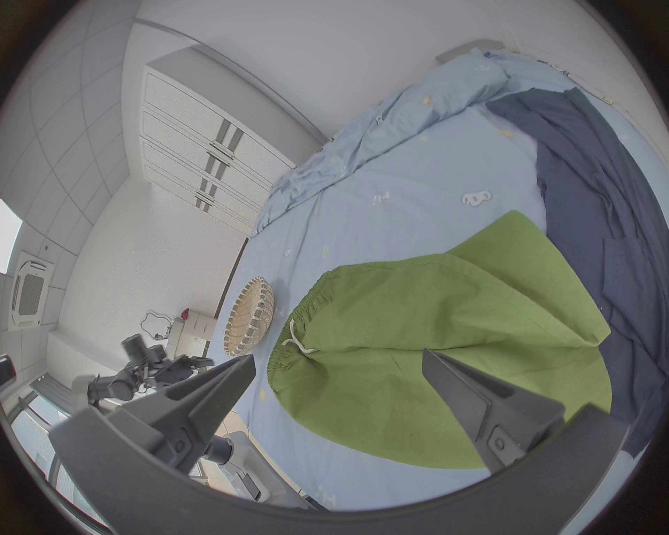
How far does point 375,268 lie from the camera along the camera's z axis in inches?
12.63

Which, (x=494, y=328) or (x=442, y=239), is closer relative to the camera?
(x=494, y=328)

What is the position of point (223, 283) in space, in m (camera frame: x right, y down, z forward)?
(-2.130, 0.303, 3.143)

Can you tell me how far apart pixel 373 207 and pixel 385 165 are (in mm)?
162

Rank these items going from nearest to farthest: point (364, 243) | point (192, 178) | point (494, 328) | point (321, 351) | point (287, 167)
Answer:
1. point (494, 328)
2. point (321, 351)
3. point (364, 243)
4. point (287, 167)
5. point (192, 178)

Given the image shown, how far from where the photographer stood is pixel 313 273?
0.49 m

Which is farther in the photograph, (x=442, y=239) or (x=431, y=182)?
(x=431, y=182)

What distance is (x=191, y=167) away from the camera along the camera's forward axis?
1.33m

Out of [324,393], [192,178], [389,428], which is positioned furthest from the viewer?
[192,178]

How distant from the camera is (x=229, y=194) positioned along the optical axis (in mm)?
1645

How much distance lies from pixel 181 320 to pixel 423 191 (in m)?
3.51

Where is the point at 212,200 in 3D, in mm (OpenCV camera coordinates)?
(-1404, -775, 1767)

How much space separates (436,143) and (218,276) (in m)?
3.68

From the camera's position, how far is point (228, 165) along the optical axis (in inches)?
51.12

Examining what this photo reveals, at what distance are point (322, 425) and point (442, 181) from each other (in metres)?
0.48

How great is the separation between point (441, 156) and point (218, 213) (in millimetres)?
2404

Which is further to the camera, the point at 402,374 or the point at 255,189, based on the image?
the point at 255,189

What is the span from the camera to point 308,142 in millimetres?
1380

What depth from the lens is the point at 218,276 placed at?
3070 mm

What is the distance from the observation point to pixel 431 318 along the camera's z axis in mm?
181

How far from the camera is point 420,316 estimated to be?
0.617 feet

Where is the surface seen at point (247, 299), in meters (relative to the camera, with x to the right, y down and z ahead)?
(-0.345, 0.126, 0.670)

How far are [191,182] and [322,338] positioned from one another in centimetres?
221.8
